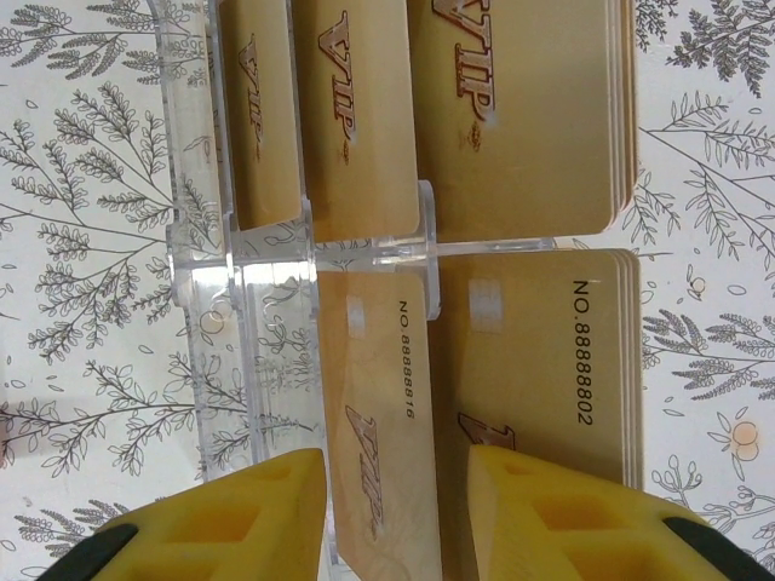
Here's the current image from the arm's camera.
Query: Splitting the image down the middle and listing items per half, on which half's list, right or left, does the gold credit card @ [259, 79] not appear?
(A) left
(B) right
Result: B
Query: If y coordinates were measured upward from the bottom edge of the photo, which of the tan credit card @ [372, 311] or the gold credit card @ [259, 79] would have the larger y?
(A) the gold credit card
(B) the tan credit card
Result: A
